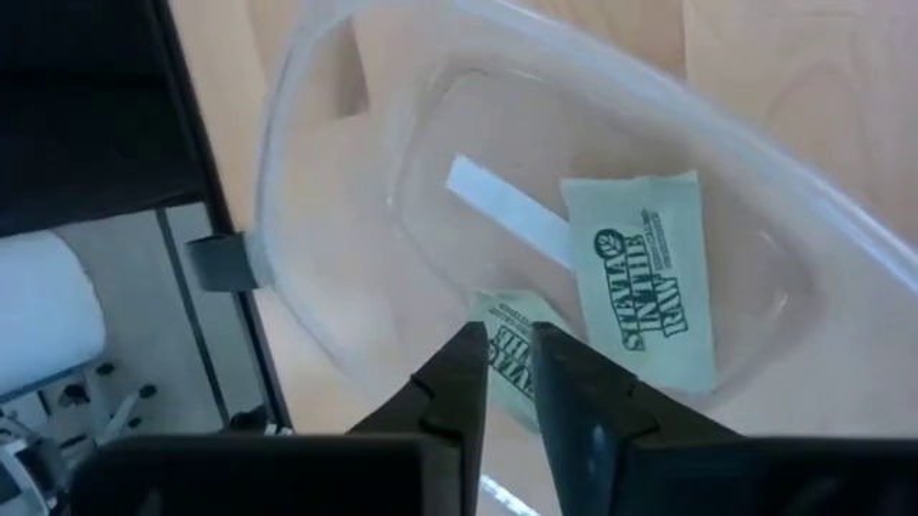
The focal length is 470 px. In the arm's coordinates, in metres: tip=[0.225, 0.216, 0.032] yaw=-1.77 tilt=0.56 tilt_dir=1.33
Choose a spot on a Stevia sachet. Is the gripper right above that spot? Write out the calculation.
Stevia sachet: pixel (505, 357)
Going straight down, the gripper lands at: (560, 289)
Offset right in the picture ≈ -0.013 m
Offset up in the picture ≈ -0.024 m
Picture right, in the arm's axes = (cos(yaw), sin(yaw)) = (cos(-1.77), sin(-1.77)) = (-0.198, -0.980)
Picture up, in the arm's axes = (-sin(yaw), cos(yaw)) = (0.980, -0.198)
Move = offset right × picture right + offset up × picture up = -0.013 × (-0.198, -0.980) + (-0.024) × (0.980, -0.198) = (-0.021, 0.017) m
Target = tip + move = (0.225, 0.216) + (-0.021, 0.017) = (0.204, 0.233) m
Distance to move = √((-0.021)² + 0.017²) = 0.027 m
Lined up (within 0.02 m)? 0.027 ≥ 0.02, so no
